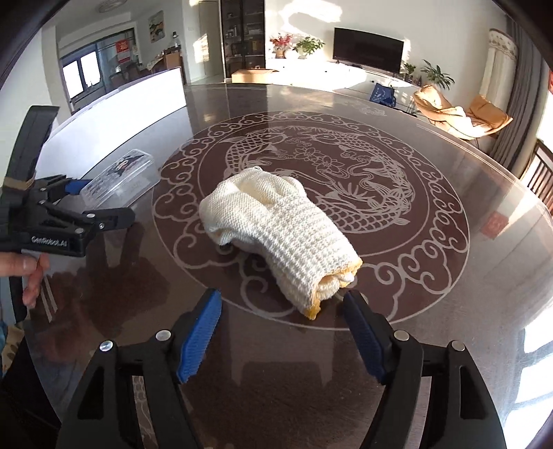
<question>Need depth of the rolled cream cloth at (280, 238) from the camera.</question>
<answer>109 mm from the camera.</answer>
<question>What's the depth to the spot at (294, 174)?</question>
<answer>Somewhere near 199 mm.</answer>
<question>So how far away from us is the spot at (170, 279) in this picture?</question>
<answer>Approximately 130 mm.</answer>
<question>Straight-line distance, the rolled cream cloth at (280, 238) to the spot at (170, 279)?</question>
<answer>Close to 83 mm.</answer>
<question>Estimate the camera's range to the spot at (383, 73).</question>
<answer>Maybe 1794 mm.</answer>
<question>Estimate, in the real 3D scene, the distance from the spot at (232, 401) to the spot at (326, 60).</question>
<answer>I'd say 3120 mm.</answer>
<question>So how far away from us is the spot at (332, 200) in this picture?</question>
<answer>It's about 177 mm away.</answer>
